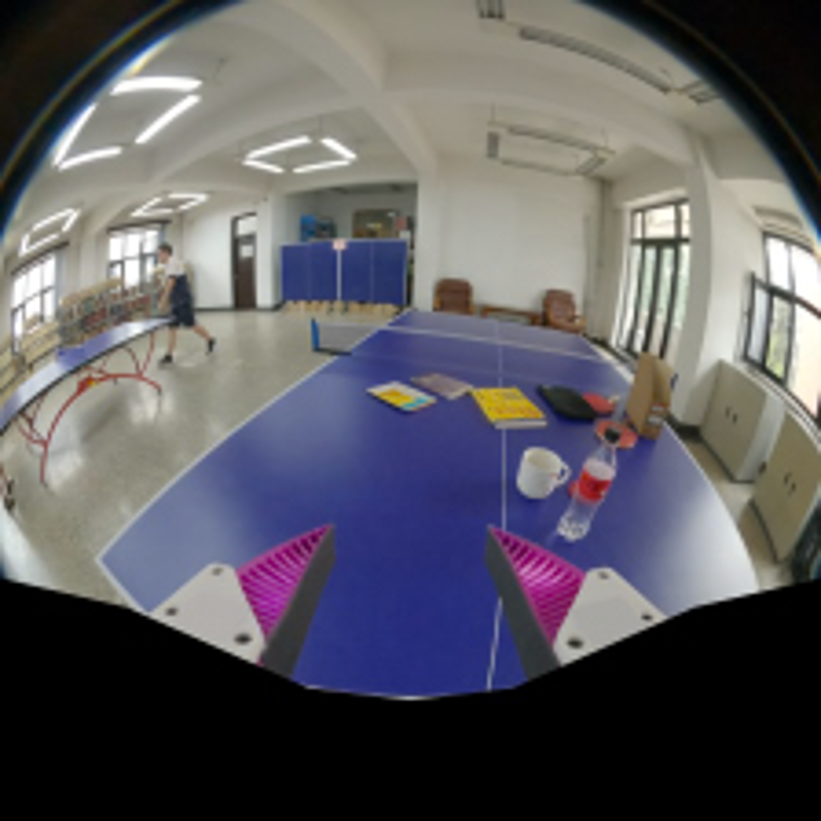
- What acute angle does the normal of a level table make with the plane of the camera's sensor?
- Approx. 26°
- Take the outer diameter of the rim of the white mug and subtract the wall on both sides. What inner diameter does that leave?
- Approx. 8 centimetres
